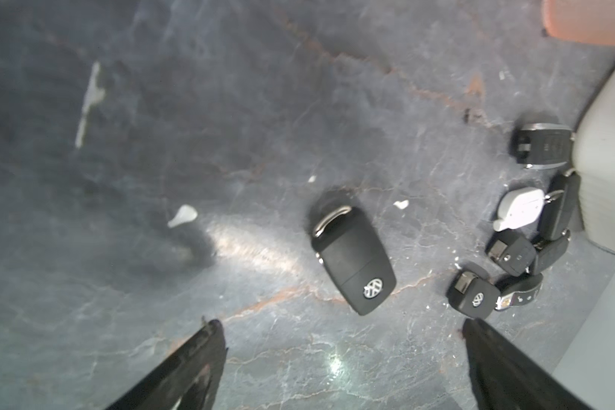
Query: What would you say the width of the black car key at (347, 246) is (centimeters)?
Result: about 3.2 cm
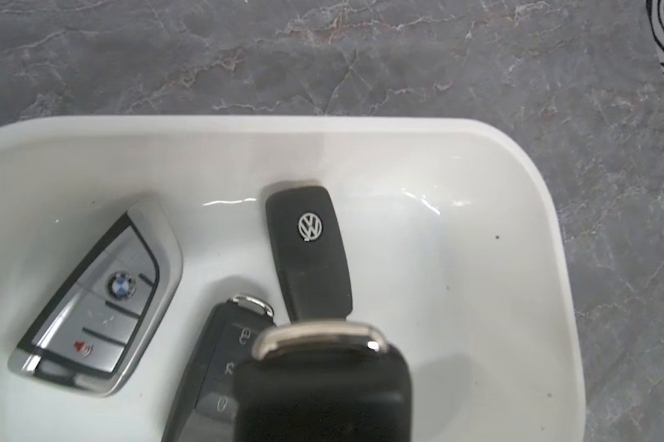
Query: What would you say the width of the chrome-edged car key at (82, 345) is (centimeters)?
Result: about 3.8 cm
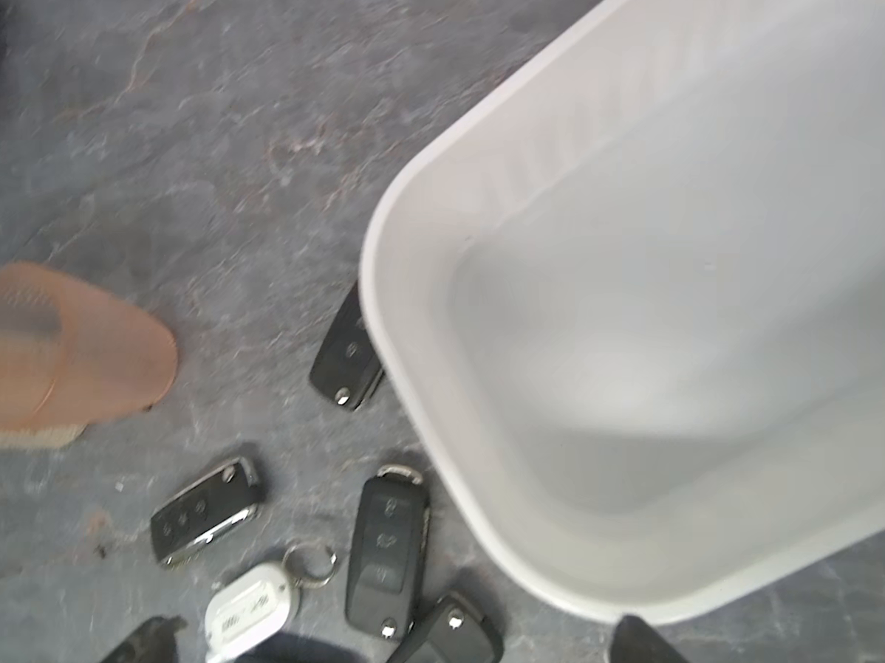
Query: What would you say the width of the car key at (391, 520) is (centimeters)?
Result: about 3.4 cm
